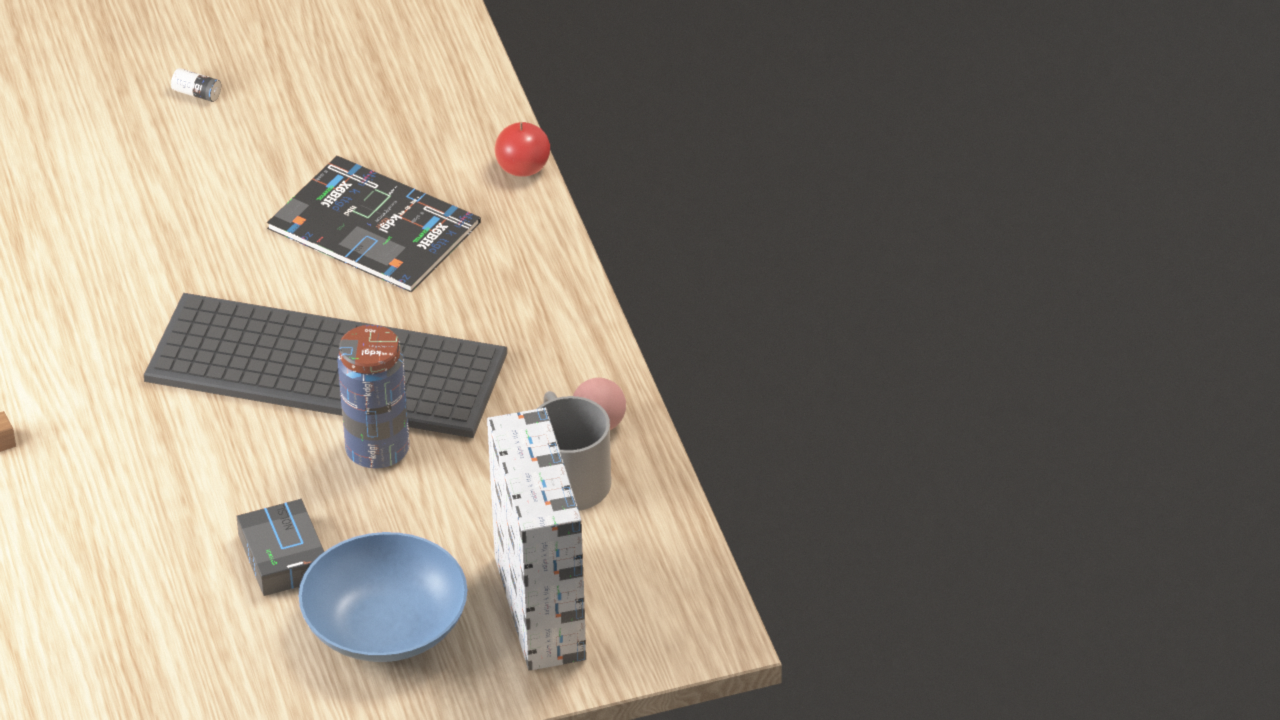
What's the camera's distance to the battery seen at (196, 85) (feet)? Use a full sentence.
Seen from the camera, the battery seen at (196, 85) lies at a depth of 16.4 feet.
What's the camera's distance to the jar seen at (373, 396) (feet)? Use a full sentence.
Seen from the camera, the jar seen at (373, 396) lies at a depth of 14.8 feet.
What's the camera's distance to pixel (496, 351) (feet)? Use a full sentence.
Seen from the camera, pixel (496, 351) lies at a depth of 15.4 feet.
